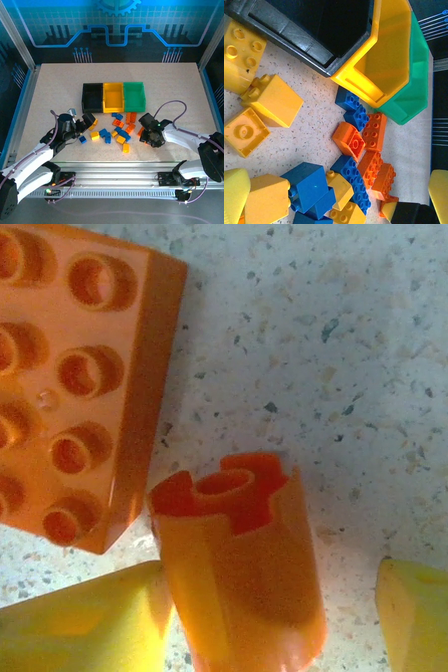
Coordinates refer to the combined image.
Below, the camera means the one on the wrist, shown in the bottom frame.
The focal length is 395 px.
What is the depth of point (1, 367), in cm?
7.2
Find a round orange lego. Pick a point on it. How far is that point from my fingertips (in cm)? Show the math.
Where the fingertips would meet: at (274, 581), depth ≈ 9.3 cm
Round orange lego: at (241, 571), depth ≈ 7.2 cm
Ahead = object depth - fingertip depth = 7.2 - 9.3 = -2.1 cm
Right of the fingertips ≈ -0.6 cm
Down from the fingertips ≈ -0.9 cm
Straight-line distance = √(ahead² + right² + down²) = √((-2.1)² + (-0.6)² + (-0.9)²) = 2.4 cm
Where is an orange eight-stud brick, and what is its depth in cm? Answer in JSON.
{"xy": [65, 377], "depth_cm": 7.1}
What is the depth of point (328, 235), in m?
0.079
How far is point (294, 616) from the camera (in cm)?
7.9
